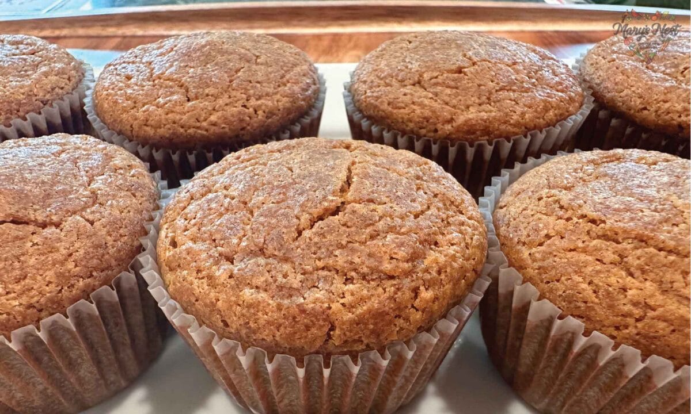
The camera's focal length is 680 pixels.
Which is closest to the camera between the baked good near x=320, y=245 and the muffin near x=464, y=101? Closer: the baked good
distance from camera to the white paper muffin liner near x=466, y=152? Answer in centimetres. It's roughly 18.8 cm from the lens.
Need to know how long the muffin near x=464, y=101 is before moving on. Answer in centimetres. 6.9 cm.
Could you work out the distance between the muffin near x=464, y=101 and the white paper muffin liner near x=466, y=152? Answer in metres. The distance is about 0.014 m.
